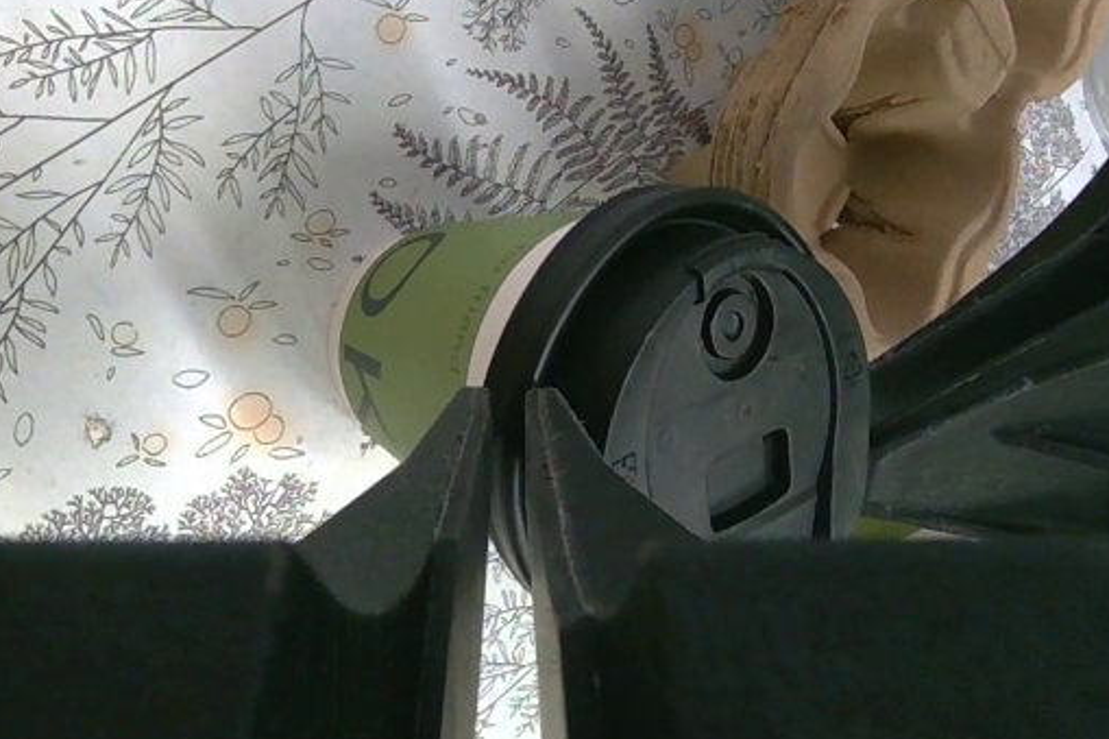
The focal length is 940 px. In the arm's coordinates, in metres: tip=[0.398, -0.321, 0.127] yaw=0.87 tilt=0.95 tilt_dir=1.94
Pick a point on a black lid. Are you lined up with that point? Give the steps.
Black lid: at (683, 319)
Spot straight below the gripper: (271, 318)
Gap right in the image: about 0.024 m
Gap up in the image: about 0.012 m
Image right, in the arm's axes = (cos(yaw), sin(yaw)) = (cos(0.87), sin(0.87)) = (0.645, 0.764)
Image up, in the arm's axes = (-sin(yaw), cos(yaw)) = (-0.764, 0.645)
Move = gap right * image right + gap up * image up = 0.024 * (0.645, 0.764) + 0.012 * (-0.764, 0.645) = (0.006, 0.026) m
Target = tip + move = (0.398, -0.321) + (0.006, 0.026) = (0.404, -0.295) m
Distance to move = sqrt(0.006^2 + 0.026^2) = 0.027 m
Lined up (within 0.02 m)? 0.027 >= 0.02, so no
